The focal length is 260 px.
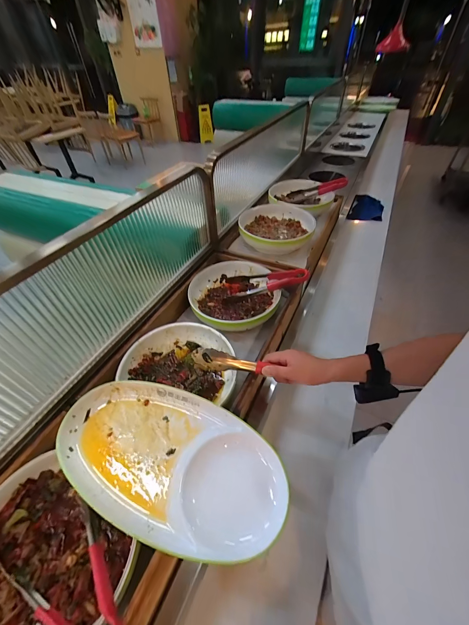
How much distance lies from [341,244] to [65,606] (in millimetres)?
1527

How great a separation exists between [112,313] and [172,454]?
0.794 m

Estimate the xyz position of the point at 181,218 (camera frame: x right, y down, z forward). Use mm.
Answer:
(-165, -291, 799)

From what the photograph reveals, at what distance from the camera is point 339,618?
1.245 feet

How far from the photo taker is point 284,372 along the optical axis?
476 mm

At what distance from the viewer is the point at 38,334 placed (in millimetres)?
763

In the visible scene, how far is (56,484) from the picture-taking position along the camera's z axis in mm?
421

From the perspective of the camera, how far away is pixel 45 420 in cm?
46.9

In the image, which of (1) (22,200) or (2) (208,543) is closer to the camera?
(2) (208,543)

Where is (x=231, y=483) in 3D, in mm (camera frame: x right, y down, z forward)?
(-5, 249, 374)

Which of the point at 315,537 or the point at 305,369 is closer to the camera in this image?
the point at 305,369

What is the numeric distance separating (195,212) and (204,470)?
2.143 ft

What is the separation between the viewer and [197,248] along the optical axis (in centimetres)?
87.7

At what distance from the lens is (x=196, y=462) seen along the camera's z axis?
0.396 metres

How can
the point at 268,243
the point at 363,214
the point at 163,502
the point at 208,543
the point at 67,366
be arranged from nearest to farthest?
the point at 208,543 → the point at 163,502 → the point at 268,243 → the point at 67,366 → the point at 363,214

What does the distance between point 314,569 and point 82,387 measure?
1.857 feet

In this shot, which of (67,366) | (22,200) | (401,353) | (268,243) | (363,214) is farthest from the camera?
(363,214)

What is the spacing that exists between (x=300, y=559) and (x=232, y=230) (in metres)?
0.884

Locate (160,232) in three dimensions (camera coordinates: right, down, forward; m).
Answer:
(-0.240, -0.261, 0.835)

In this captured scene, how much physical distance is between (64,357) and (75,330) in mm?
96

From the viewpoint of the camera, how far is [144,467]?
0.396 metres

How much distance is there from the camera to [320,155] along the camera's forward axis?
5.819 feet
